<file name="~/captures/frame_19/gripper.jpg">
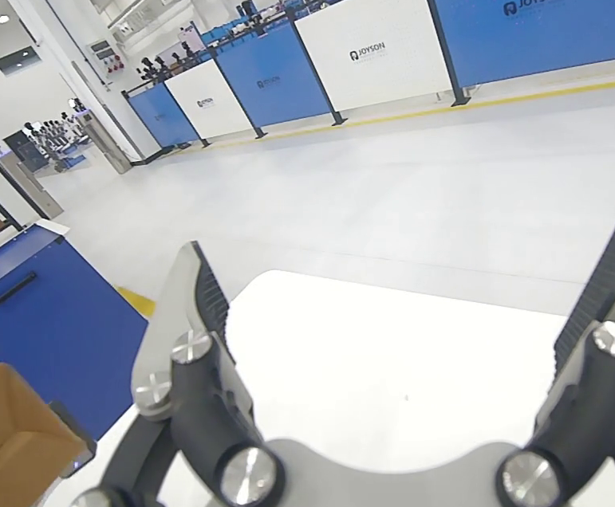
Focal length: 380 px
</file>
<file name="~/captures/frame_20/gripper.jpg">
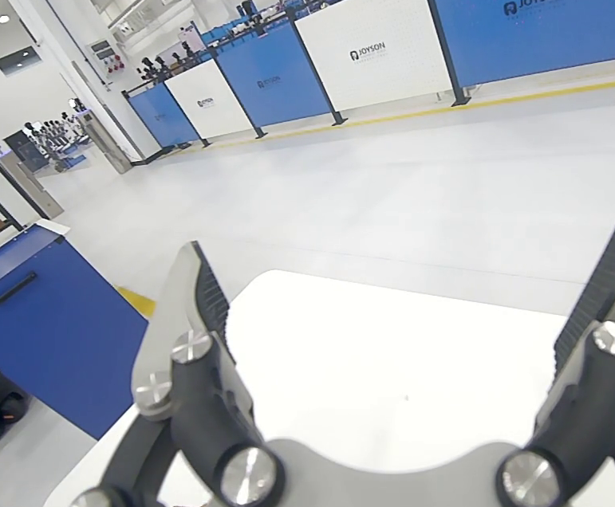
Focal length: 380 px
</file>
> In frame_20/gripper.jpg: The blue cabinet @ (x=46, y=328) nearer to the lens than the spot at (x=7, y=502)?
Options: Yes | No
Yes
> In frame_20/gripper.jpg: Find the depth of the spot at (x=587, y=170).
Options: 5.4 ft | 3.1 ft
5.4 ft
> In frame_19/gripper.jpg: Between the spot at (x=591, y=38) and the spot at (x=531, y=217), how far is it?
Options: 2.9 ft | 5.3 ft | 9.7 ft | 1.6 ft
5.3 ft
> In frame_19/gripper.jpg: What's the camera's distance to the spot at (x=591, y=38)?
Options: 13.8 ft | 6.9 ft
6.9 ft
